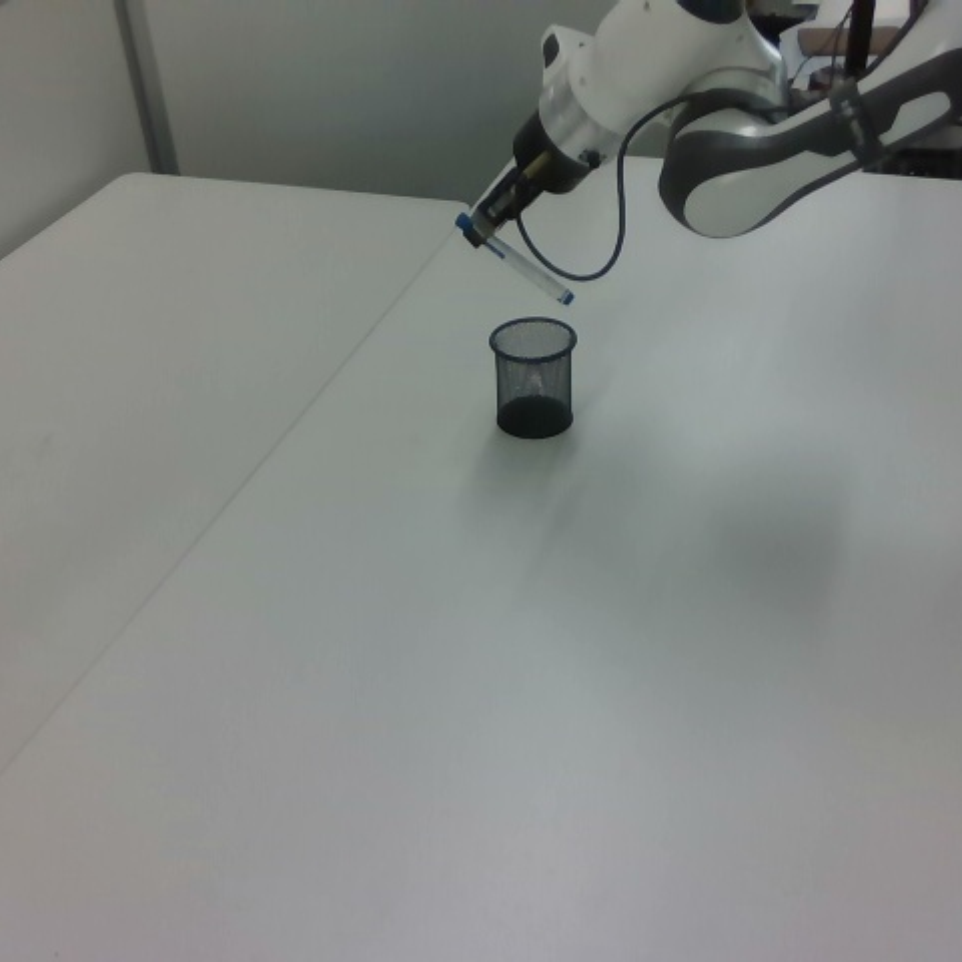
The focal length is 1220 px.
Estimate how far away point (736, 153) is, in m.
0.946
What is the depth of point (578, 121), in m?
1.034
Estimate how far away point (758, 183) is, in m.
0.953
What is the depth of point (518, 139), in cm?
110.8
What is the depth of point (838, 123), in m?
0.912
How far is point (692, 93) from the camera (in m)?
1.001
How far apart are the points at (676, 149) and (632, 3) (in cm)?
11.8
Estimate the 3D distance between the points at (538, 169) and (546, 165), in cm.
1.0
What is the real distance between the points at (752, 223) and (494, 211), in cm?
24.9
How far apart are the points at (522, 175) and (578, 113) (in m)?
0.098
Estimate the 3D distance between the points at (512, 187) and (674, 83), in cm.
19.6
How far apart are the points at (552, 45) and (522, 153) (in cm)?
9.6
